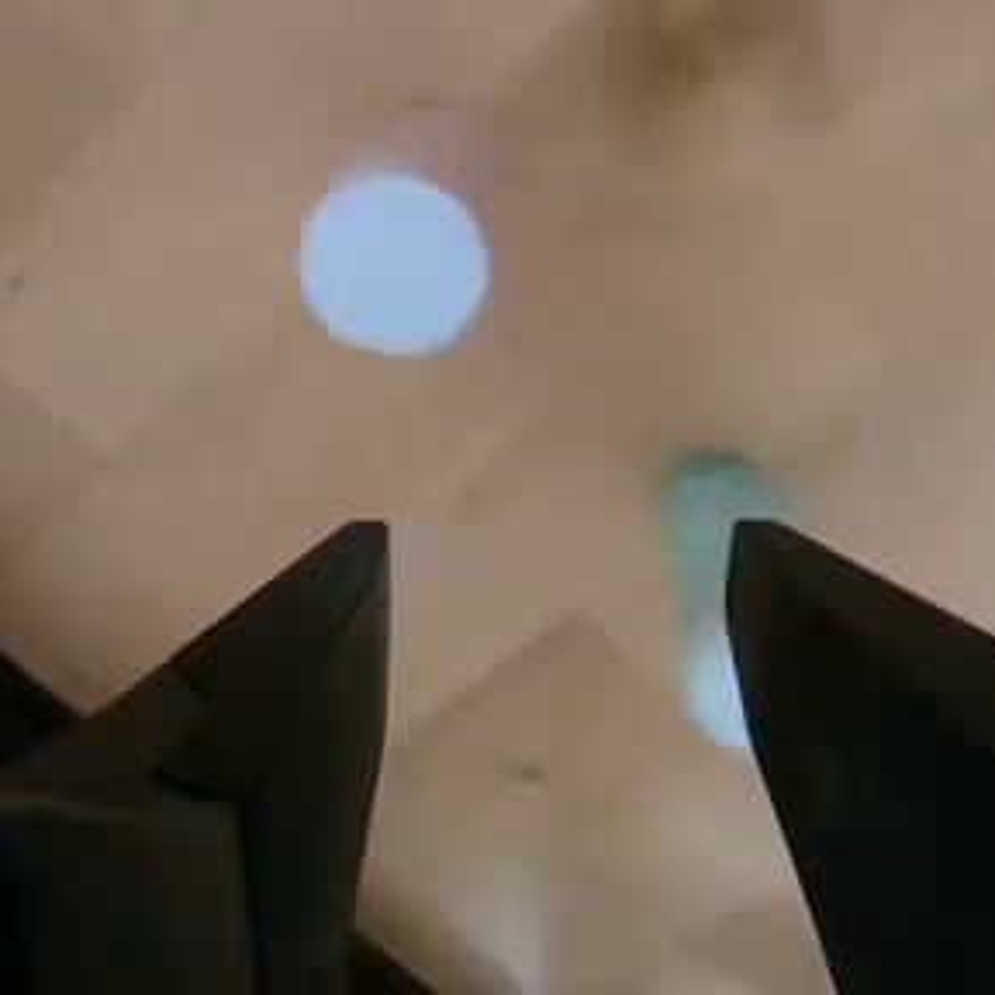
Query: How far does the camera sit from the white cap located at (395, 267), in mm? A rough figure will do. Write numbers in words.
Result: one hundred fifty-seven millimetres
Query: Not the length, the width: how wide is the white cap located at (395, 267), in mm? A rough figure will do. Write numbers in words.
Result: twenty-seven millimetres
